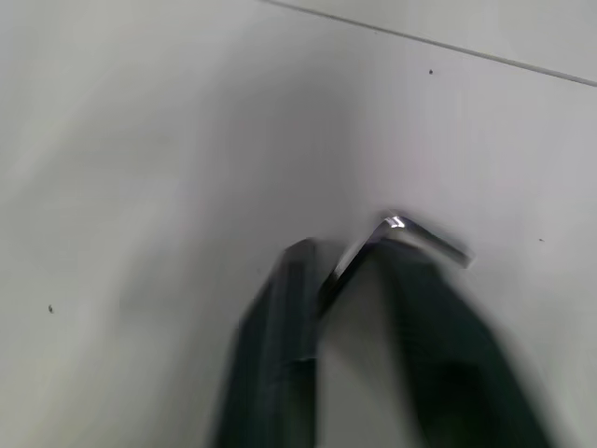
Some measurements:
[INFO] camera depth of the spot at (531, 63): 12 cm
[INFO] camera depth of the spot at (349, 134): 11 cm
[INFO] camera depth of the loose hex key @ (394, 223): 10 cm
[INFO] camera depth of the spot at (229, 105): 12 cm
